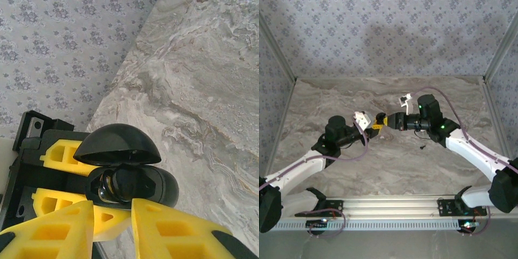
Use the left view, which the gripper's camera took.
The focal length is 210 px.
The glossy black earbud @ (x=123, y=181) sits 0.5 inches from the gripper's fingertips.
